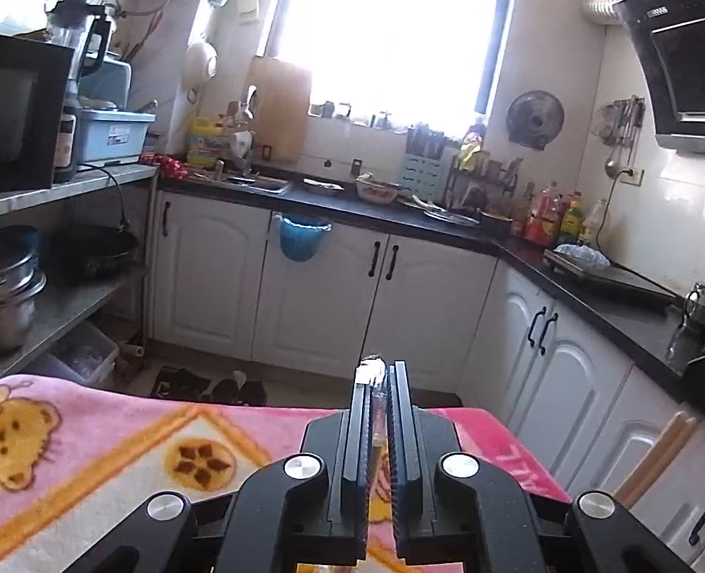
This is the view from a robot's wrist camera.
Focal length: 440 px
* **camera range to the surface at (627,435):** 71.9cm.
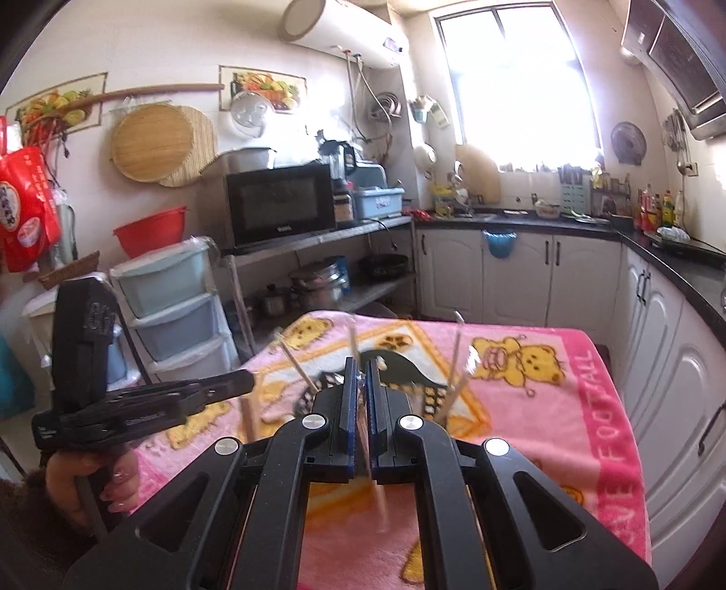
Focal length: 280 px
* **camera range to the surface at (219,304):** 90.0cm.
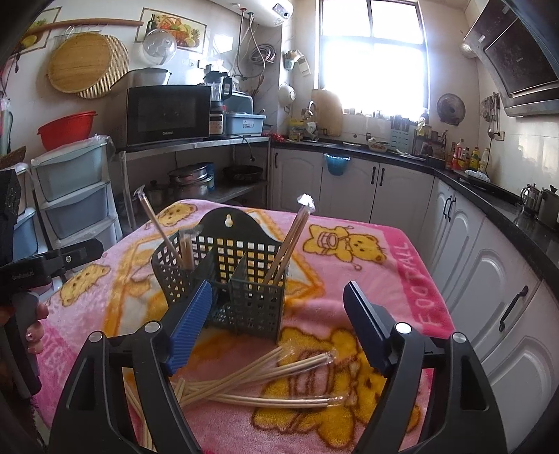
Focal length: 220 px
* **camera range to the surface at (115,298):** 30.4cm.
